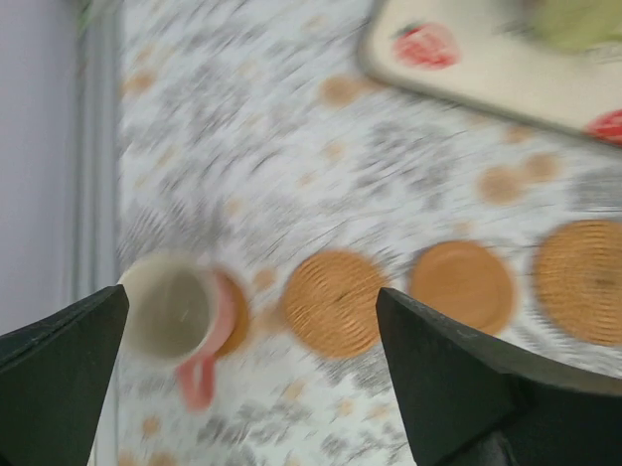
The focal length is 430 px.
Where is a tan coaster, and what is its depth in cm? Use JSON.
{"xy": [603, 290], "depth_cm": 35.3}
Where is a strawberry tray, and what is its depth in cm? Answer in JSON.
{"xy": [448, 49], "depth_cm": 43.1}
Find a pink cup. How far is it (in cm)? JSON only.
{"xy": [179, 323], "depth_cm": 36.1}
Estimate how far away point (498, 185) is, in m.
0.394
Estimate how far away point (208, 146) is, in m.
0.456
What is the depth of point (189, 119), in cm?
46.7
